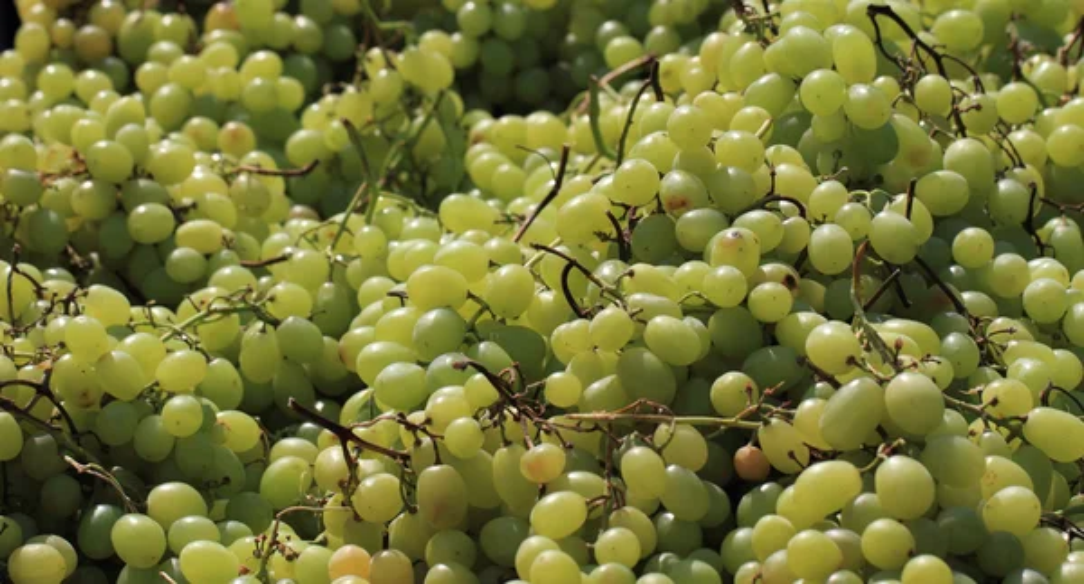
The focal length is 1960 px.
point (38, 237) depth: 822 mm
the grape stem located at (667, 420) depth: 634 mm
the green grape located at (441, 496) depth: 638 mm
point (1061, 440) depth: 635 mm
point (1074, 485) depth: 661 mm
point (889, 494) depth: 588 mm
